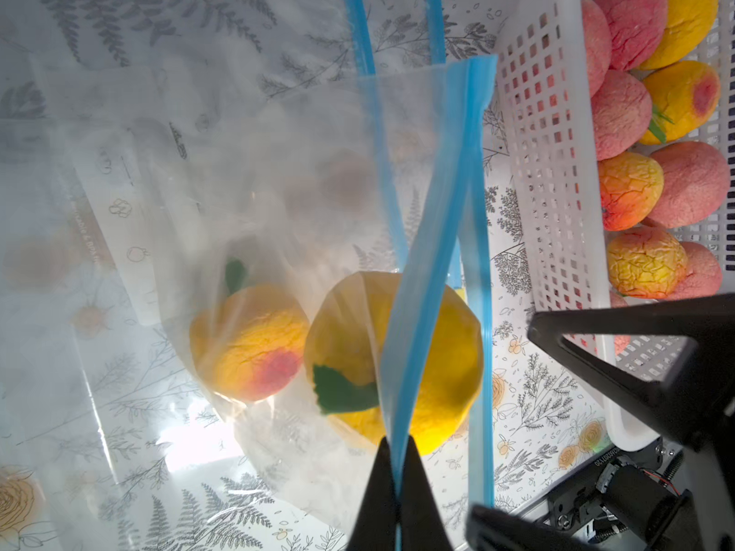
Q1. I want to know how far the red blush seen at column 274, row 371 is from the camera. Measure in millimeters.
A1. I'd say 177 mm.

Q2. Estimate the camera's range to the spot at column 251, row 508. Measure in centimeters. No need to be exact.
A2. It's about 26 cm away.

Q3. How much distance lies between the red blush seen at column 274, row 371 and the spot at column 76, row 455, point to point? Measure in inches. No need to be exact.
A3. Roughly 6 in in a straight line.

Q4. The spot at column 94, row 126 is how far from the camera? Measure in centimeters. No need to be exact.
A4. The spot at column 94, row 126 sits about 19 cm away.

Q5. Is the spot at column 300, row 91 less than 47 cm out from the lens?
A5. yes

